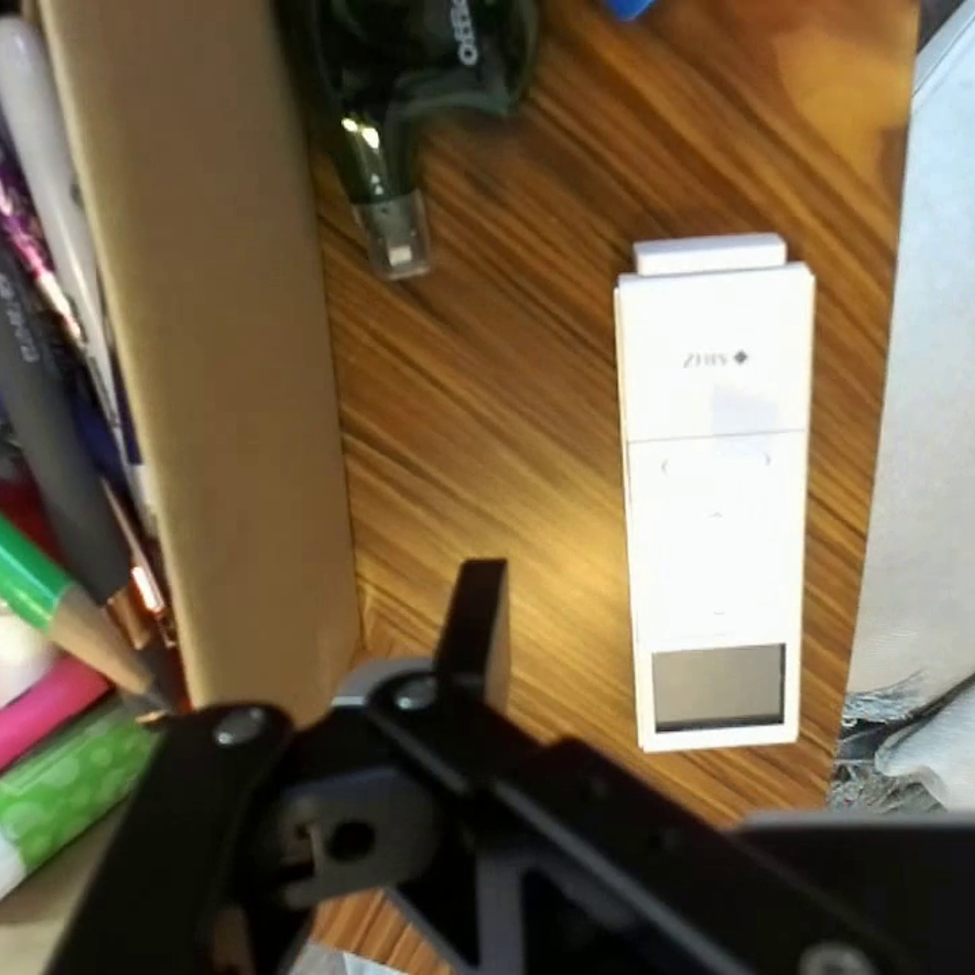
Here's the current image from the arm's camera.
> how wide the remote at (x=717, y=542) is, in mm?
43mm
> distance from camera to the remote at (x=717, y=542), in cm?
23.8cm
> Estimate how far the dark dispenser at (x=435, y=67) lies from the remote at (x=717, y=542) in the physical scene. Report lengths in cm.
12.1cm
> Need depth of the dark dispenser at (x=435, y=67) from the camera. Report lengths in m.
0.192m
